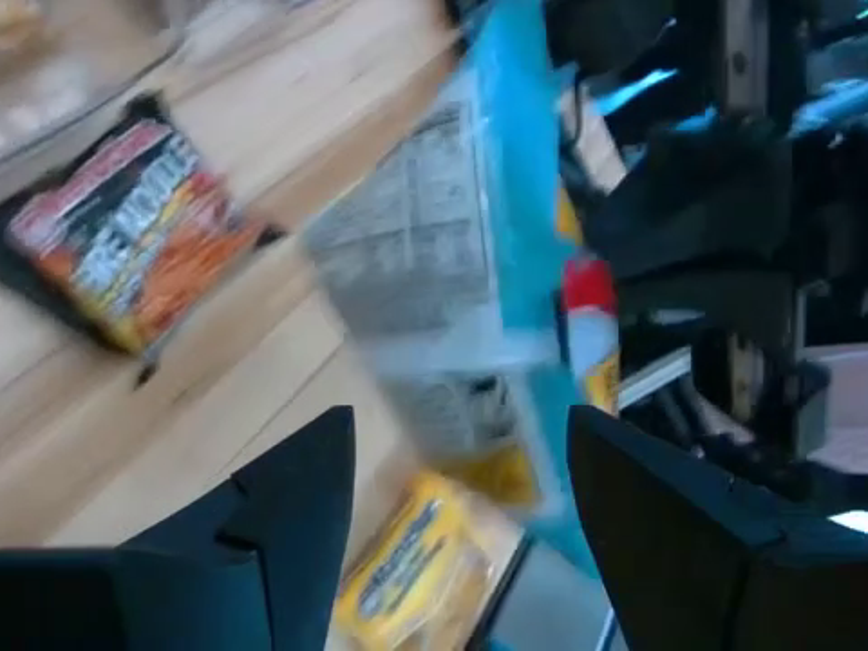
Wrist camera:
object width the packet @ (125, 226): 11.9 centimetres
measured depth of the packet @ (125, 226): 31.6 centimetres
